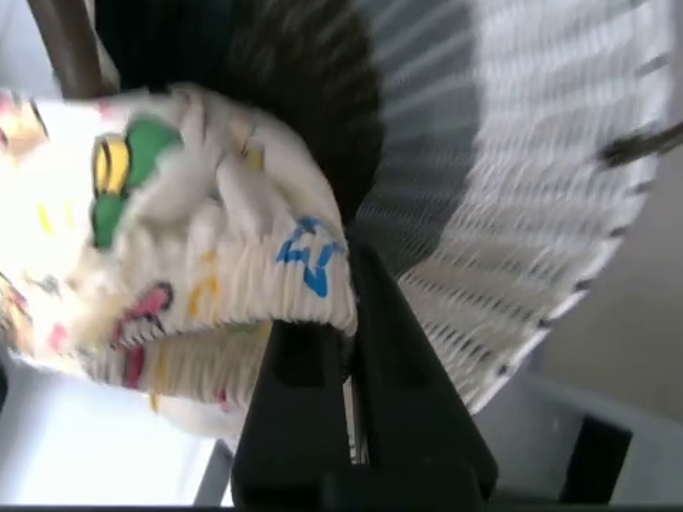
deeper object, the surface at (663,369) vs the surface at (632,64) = surface at (663,369)
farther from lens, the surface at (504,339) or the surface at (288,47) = surface at (288,47)
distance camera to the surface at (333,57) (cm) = 53.8
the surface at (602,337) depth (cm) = 82.1
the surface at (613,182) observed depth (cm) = 28.6
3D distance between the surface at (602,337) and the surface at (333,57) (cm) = 64.8
